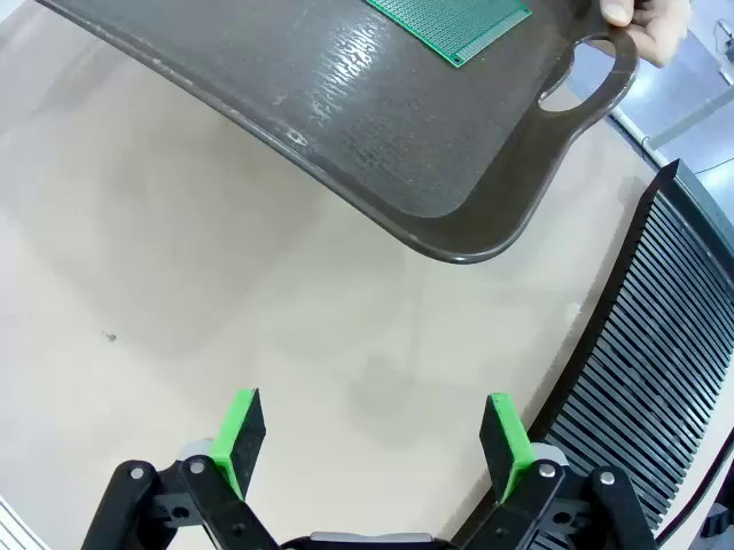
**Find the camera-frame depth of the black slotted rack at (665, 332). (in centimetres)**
27.8cm

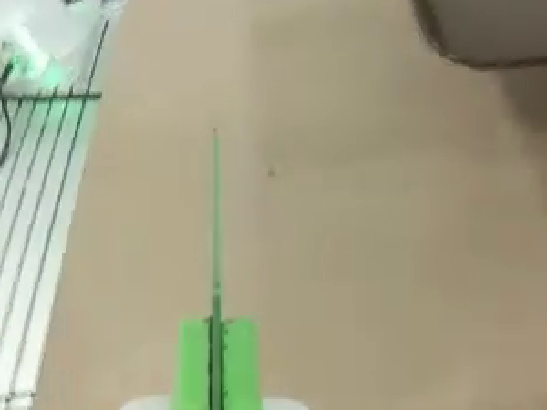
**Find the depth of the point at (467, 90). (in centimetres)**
57.1cm

